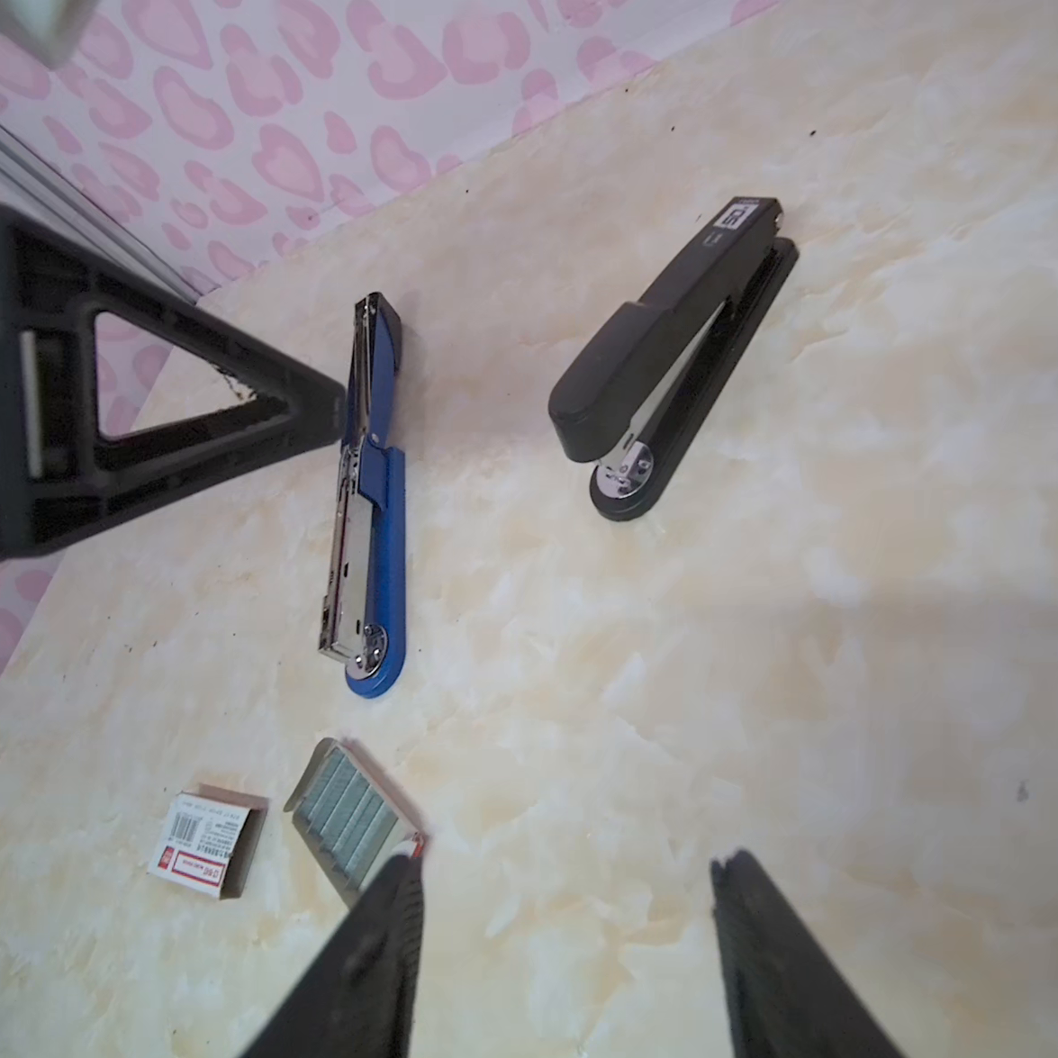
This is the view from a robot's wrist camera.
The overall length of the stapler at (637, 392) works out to 14.0 centimetres.
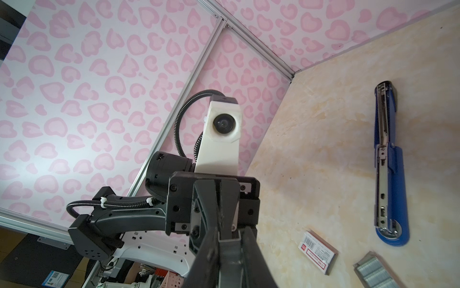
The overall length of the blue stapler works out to 28.6 centimetres.
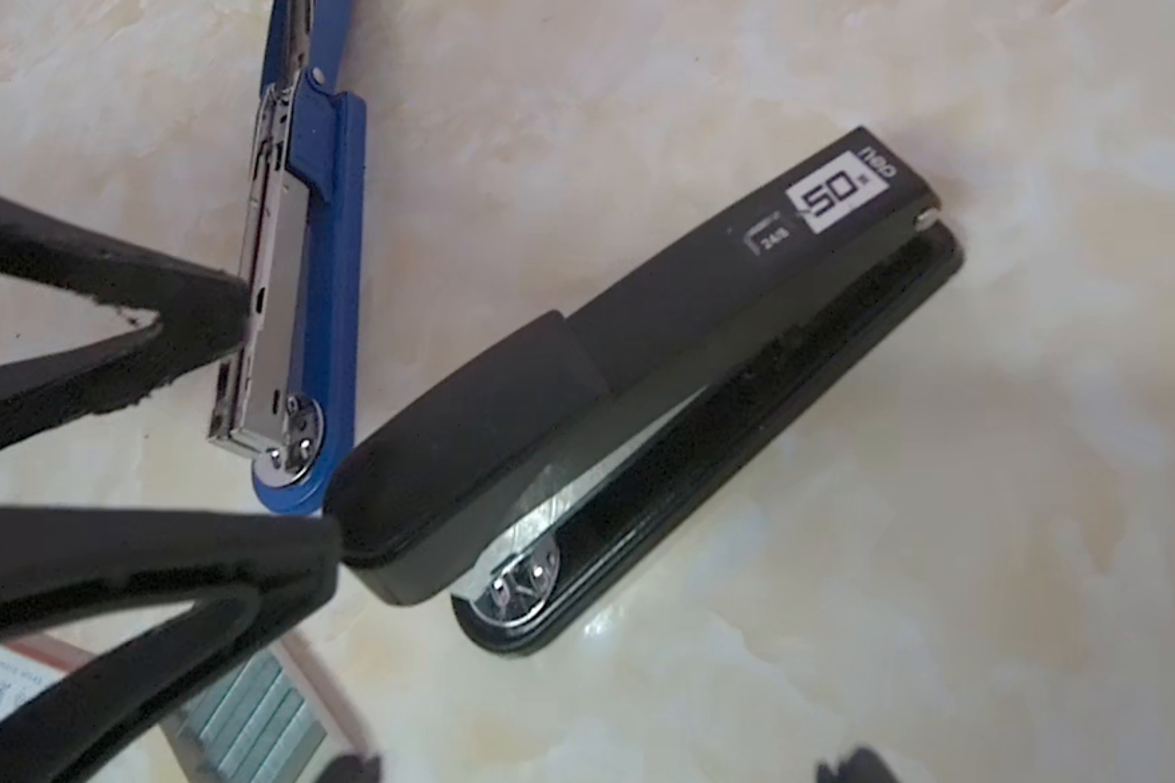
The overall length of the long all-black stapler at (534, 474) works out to 13.9 centimetres.
